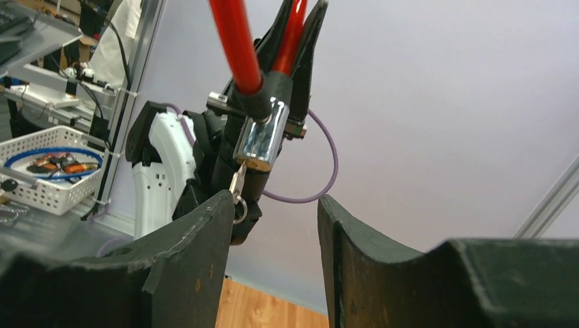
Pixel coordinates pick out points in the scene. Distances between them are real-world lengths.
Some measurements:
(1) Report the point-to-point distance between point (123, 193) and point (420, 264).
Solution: 82 cm
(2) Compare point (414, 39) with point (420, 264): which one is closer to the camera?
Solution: point (420, 264)
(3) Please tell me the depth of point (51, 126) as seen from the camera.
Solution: 110 cm
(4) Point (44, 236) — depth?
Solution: 62 cm
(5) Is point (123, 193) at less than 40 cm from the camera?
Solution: nope
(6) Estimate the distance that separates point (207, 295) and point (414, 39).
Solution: 67 cm
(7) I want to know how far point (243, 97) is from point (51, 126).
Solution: 131 cm
